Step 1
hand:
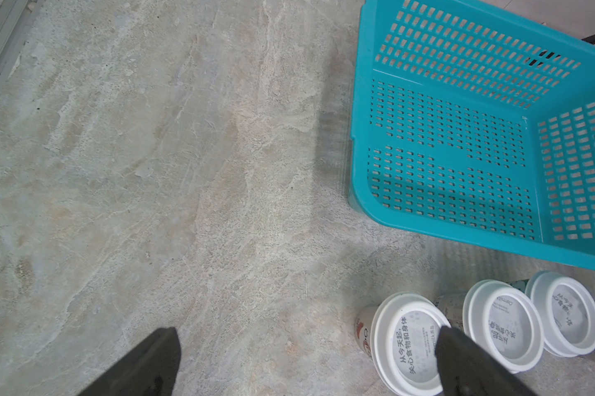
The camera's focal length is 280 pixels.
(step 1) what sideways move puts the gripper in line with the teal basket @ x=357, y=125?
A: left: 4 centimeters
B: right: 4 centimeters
B
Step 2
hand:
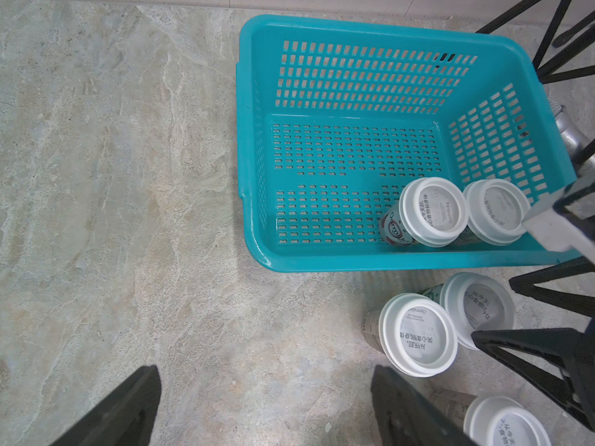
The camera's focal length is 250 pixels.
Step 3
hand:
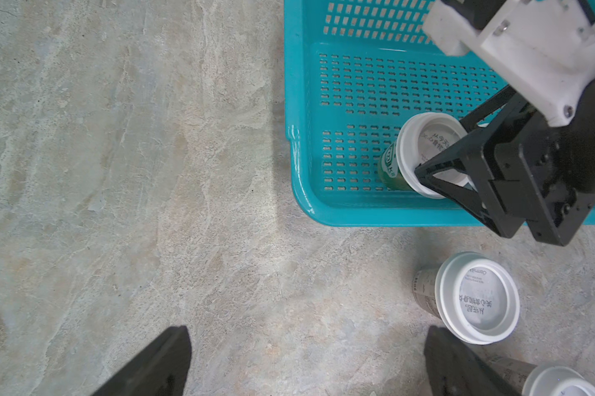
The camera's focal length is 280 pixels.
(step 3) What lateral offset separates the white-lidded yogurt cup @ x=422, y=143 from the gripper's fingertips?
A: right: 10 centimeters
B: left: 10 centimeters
A
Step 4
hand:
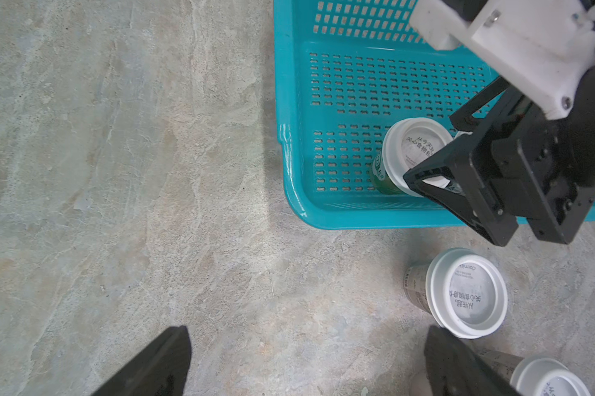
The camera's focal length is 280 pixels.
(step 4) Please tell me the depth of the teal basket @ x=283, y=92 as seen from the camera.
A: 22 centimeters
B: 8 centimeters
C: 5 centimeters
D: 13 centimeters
A
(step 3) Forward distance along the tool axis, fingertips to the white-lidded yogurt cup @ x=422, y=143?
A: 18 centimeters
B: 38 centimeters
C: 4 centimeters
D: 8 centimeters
A
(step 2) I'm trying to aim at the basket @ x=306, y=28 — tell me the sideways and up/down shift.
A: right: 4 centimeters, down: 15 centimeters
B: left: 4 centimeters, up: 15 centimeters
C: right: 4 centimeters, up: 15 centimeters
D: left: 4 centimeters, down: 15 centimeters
C
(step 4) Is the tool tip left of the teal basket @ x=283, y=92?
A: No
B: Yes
A
